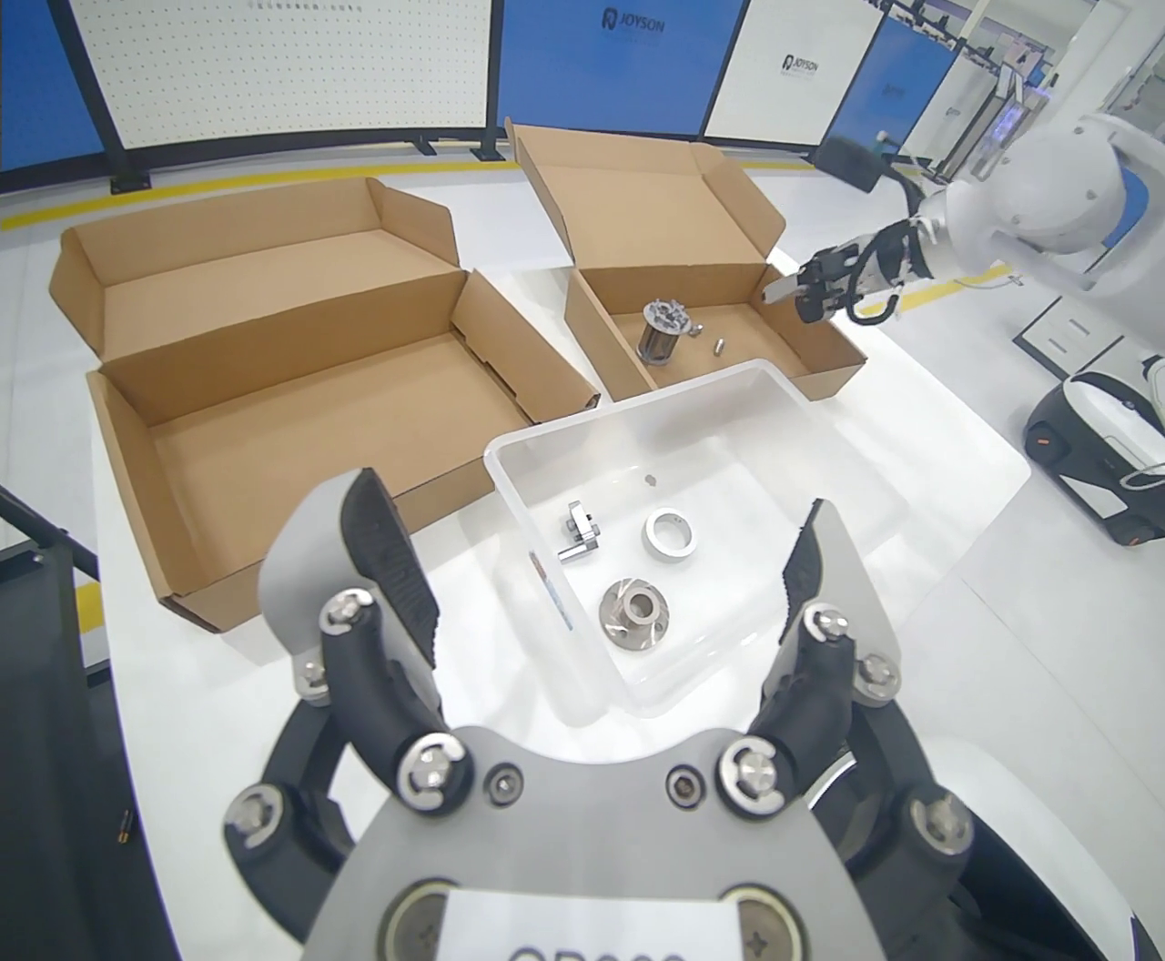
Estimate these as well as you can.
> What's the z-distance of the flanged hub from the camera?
348 mm
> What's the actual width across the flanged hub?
58 mm
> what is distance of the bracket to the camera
369 mm
